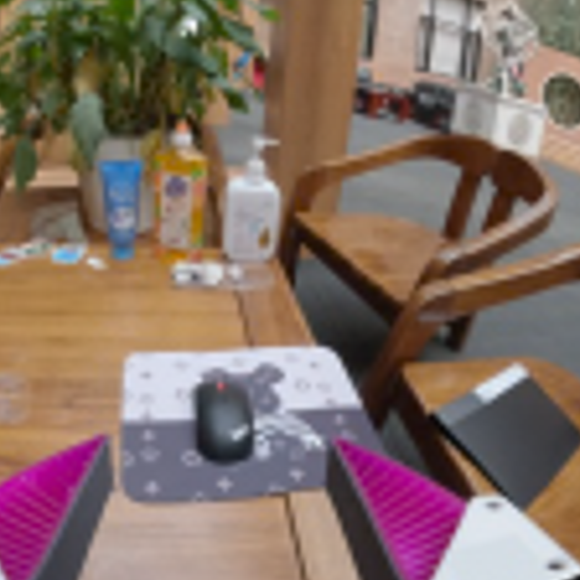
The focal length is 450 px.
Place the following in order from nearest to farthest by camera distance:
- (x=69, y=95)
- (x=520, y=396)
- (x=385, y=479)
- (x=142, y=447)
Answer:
(x=385, y=479)
(x=142, y=447)
(x=520, y=396)
(x=69, y=95)

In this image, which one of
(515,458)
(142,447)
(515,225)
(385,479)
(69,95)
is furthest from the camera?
(515,225)

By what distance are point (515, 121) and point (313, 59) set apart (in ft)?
14.89

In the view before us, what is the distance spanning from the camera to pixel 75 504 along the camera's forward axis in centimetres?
10.5

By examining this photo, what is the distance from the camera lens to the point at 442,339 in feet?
5.52

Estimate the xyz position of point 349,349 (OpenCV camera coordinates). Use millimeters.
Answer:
(229, 223, 1698)

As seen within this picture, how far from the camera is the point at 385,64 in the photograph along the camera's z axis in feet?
21.74

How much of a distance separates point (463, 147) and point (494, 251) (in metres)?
0.57

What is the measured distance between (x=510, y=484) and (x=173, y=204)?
681 mm

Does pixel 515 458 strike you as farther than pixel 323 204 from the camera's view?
No

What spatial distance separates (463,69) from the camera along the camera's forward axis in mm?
6909

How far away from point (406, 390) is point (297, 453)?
1.410 ft

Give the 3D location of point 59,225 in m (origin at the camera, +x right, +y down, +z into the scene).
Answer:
(-0.736, -0.209, 1.317)

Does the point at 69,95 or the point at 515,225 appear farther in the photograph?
the point at 515,225

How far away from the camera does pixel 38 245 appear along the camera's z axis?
694 mm

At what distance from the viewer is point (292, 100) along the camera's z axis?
1685mm

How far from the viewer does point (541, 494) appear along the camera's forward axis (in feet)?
1.92

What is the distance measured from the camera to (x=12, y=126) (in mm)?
935

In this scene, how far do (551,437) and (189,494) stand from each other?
26.58 inches

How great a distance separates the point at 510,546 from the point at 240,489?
32.0 centimetres

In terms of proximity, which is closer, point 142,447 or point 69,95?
point 142,447

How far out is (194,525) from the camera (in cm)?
33.1

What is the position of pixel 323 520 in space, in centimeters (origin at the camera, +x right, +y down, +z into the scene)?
(3.5, 19.7, 35.4)
